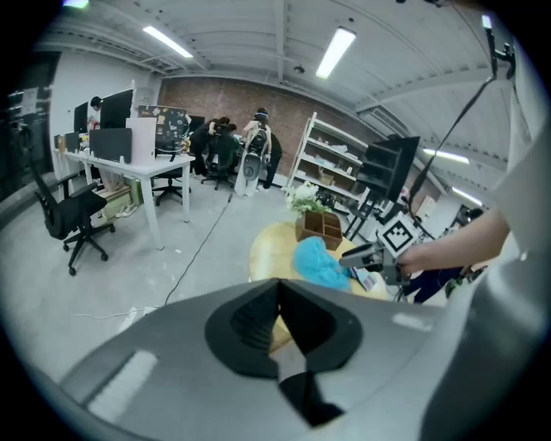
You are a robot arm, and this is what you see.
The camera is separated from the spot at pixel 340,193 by 3.37 metres.
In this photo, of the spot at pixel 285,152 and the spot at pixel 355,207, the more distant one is the spot at pixel 285,152.
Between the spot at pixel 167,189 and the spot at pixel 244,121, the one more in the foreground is the spot at pixel 167,189.
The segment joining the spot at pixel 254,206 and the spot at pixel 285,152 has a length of 1.91 metres.
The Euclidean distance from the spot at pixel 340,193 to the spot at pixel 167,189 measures 3.84 metres.
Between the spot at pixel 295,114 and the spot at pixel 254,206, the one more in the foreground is the spot at pixel 254,206.
